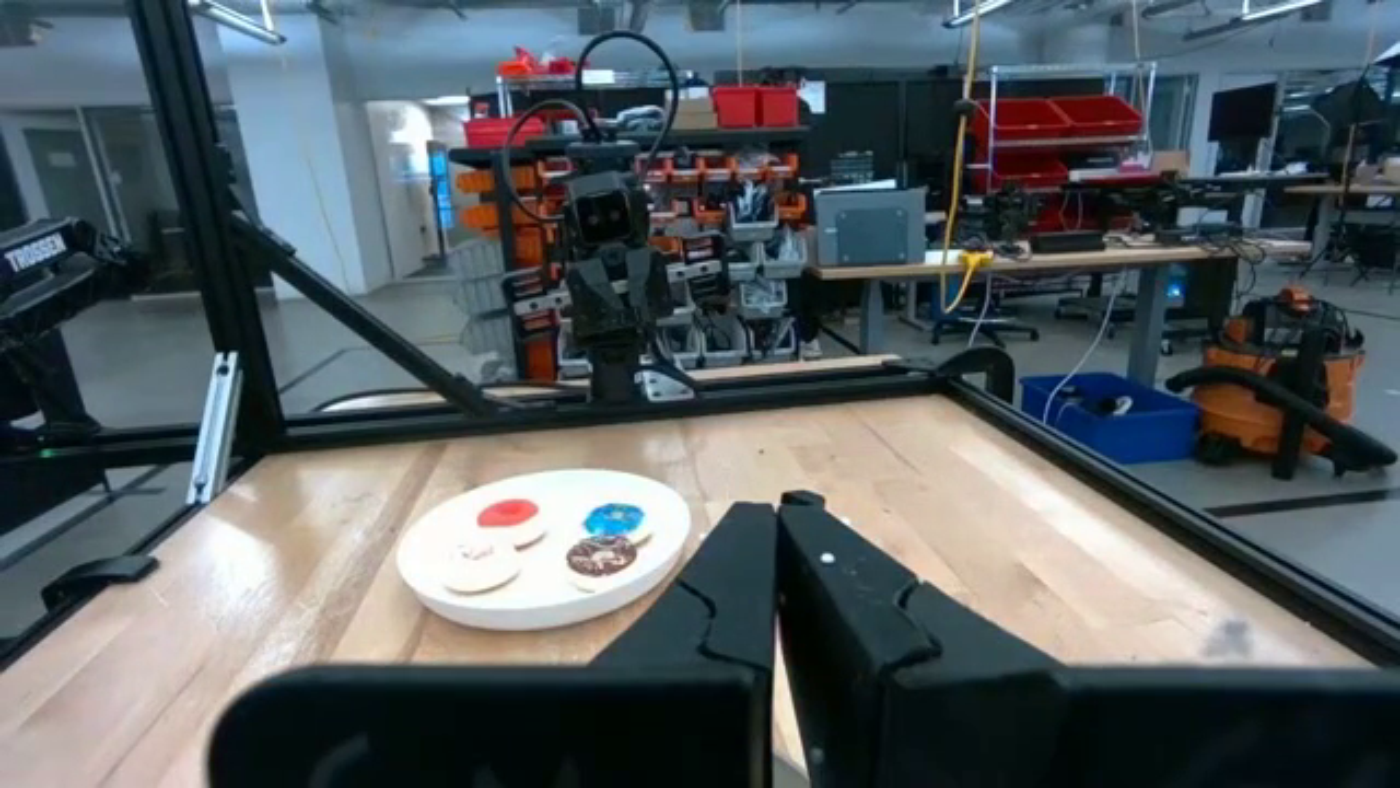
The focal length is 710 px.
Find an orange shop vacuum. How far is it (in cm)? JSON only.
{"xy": [1272, 384], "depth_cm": 223.4}
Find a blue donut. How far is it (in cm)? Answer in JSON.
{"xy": [615, 517], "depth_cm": 50.3}
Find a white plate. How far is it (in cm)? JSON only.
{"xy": [537, 603], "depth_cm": 41.4}
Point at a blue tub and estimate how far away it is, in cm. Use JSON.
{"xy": [1145, 436], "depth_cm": 240.2}
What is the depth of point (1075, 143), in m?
3.55
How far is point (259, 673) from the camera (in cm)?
38.8
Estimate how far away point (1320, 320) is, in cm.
221.6
